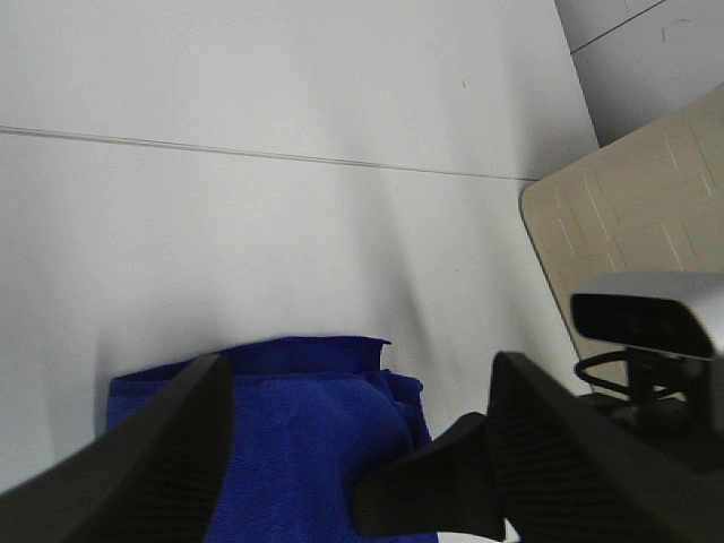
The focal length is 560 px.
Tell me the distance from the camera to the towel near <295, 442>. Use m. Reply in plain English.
0.255 metres or so.
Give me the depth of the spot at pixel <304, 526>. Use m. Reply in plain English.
Maybe 0.248 metres.
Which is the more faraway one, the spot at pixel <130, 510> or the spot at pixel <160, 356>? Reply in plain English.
I think the spot at pixel <160, 356>.
